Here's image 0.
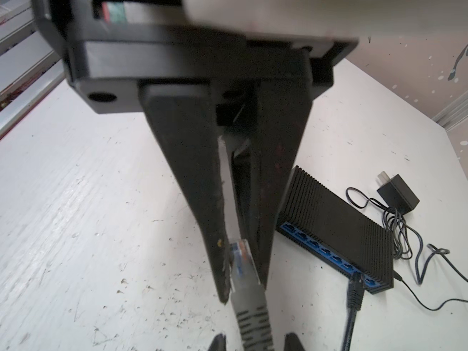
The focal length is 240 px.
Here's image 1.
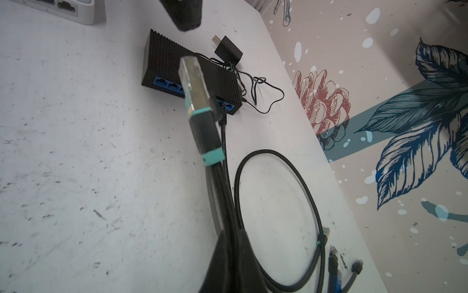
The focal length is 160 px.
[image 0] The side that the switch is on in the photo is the right.
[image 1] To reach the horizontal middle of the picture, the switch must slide right.
